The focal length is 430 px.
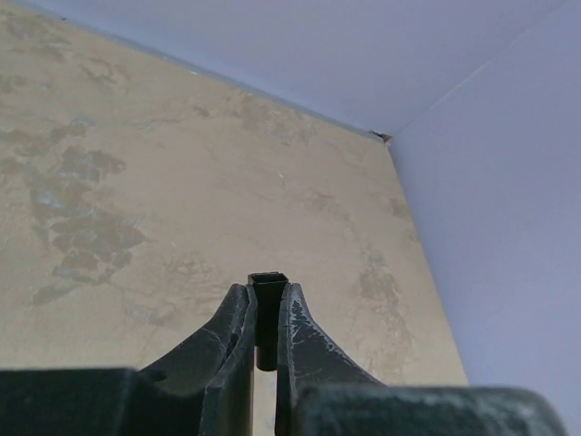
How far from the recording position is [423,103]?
2.631 feet

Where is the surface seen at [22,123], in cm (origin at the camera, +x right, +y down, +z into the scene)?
(-25.5, -9.0, 40.6)

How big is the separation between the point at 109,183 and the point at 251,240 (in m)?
0.169

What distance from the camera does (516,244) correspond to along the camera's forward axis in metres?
0.650

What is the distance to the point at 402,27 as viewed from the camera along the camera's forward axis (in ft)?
2.089

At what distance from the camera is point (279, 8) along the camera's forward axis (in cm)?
57.0

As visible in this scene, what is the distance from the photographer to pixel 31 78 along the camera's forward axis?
0.434m

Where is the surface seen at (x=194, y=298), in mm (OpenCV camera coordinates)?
(-96, 81, 428)

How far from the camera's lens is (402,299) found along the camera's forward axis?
633mm

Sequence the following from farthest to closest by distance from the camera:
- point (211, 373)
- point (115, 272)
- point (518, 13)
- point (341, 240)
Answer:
point (518, 13) > point (341, 240) > point (115, 272) > point (211, 373)

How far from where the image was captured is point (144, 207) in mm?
443

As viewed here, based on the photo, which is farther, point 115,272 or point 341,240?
point 341,240

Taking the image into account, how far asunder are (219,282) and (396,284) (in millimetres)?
302

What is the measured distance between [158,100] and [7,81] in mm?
159

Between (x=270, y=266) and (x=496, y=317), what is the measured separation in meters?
0.386

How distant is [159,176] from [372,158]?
0.427 m

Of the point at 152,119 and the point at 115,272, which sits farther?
the point at 152,119

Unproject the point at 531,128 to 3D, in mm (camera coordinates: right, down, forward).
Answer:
(376, -139, 660)

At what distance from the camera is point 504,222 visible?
67.1cm

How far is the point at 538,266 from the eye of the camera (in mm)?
622

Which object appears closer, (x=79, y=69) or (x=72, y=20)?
(x=79, y=69)

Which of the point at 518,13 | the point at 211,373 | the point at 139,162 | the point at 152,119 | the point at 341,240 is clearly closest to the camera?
the point at 211,373

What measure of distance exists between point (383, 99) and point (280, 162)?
10.94 inches
